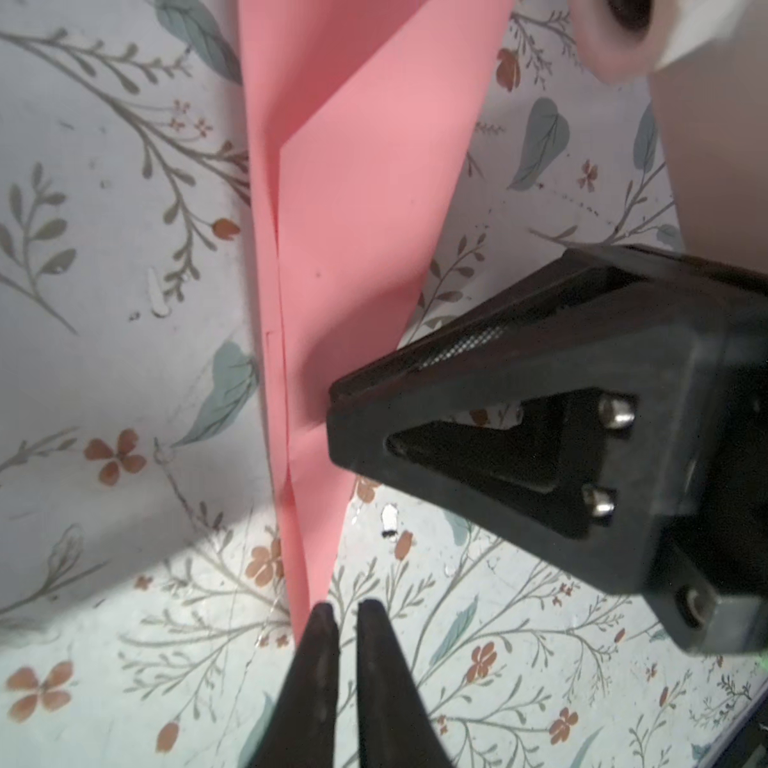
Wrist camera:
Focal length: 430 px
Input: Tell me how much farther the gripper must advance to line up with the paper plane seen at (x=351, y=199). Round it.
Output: 6 cm
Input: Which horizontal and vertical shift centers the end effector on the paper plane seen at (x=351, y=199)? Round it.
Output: Right 0 cm, up 8 cm
